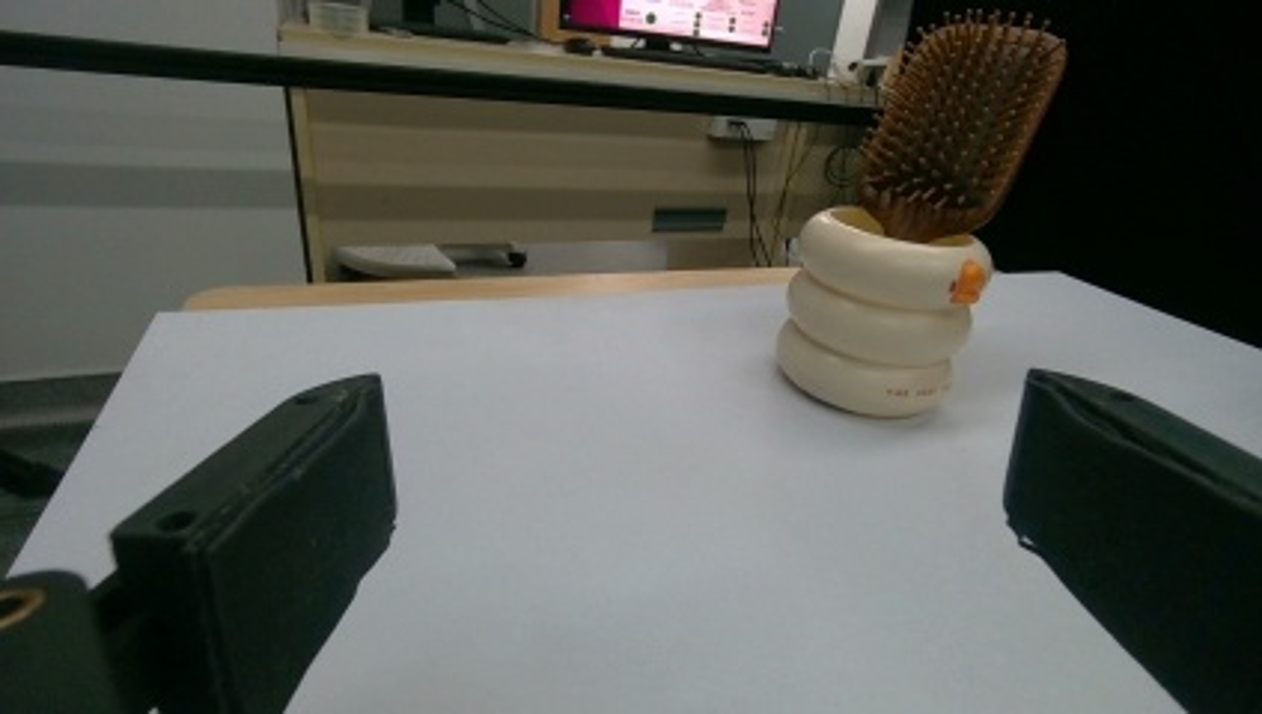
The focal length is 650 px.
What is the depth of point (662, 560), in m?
0.241
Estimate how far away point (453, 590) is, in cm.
21.7
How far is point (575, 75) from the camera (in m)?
1.337
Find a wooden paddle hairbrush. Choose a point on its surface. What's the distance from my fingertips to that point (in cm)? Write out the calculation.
Where the fingertips would meet: at (690, 393), depth ≈ 11.2 cm
Wooden paddle hairbrush: at (974, 81), depth ≈ 34.0 cm
Forward = object depth - fingertip depth = 34.0 - 11.2 = 22.8 cm
Right of the fingertips ≈ 17.3 cm
Down from the fingertips ≈ -15.2 cm
Straight-line distance = √(forward² + right² + down²) = √(22.8² + 17.3² + (-15.2)²) = 32.4 cm
